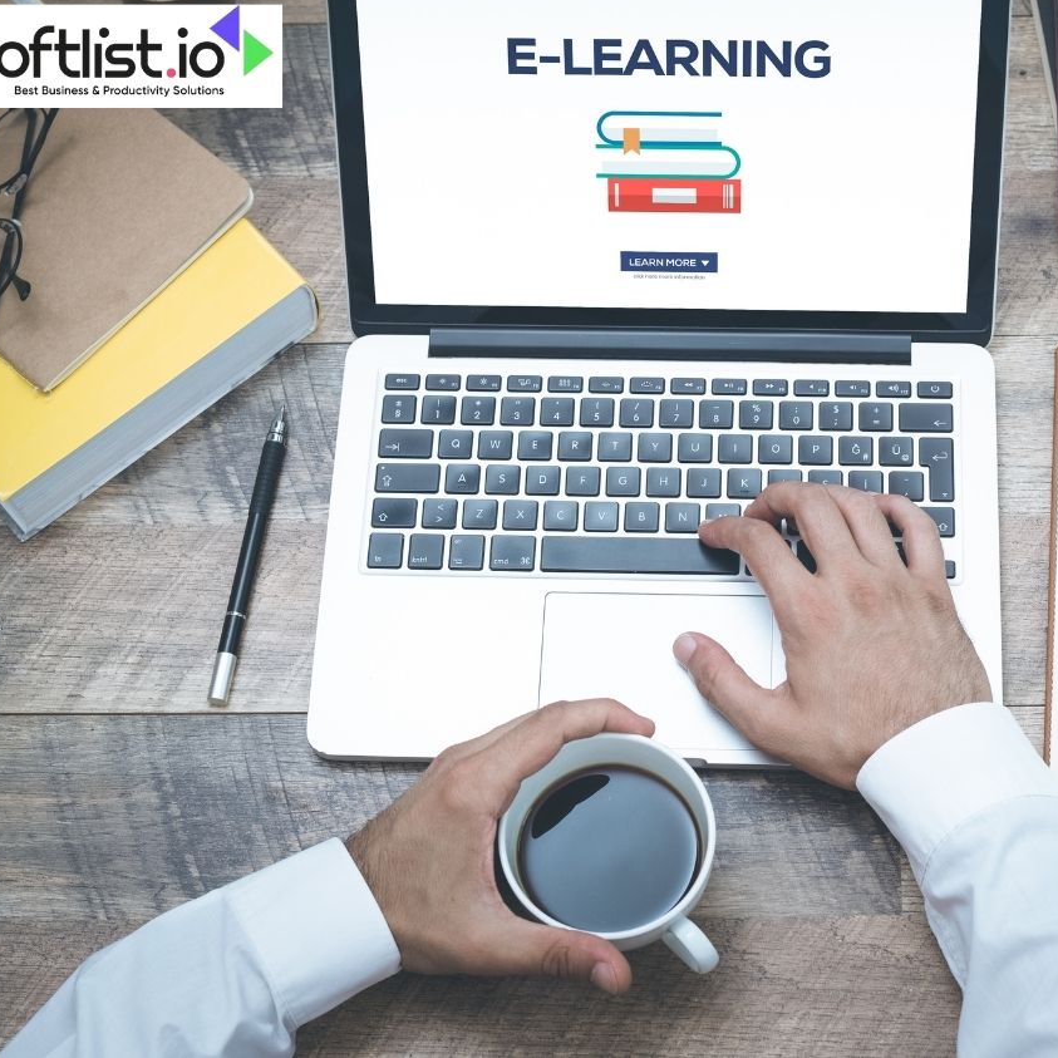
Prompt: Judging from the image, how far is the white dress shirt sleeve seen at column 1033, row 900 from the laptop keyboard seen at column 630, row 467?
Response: around 0.270m

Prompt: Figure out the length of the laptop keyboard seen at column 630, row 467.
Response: around 0.274m

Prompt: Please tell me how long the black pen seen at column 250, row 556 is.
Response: around 0.144m

